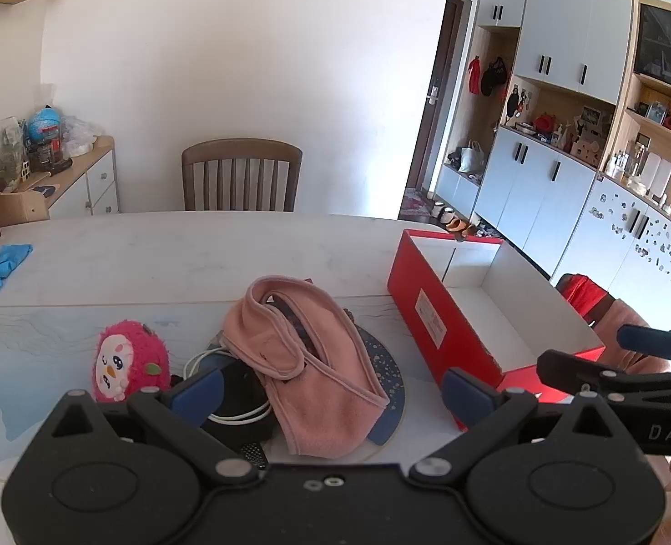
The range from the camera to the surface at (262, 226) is 0.663 m.
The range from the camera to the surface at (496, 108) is 2.539 m.
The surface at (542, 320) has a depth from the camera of 0.444 m.
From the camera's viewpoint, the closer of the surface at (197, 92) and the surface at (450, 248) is the surface at (450, 248).
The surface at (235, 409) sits 0.299 m from the camera.
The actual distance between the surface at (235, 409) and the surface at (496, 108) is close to 3.159 m.
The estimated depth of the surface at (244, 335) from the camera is 0.352 m.
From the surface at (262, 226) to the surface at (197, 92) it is 0.781 m.
